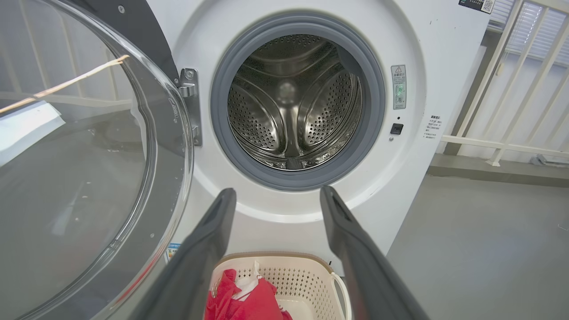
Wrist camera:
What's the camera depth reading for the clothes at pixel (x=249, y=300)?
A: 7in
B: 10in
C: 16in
C
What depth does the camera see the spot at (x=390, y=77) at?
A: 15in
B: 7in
A
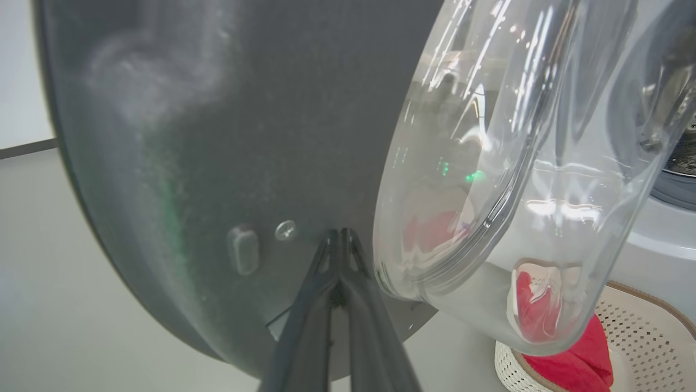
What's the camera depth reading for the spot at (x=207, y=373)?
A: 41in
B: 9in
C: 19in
C
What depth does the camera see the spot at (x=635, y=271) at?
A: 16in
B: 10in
A
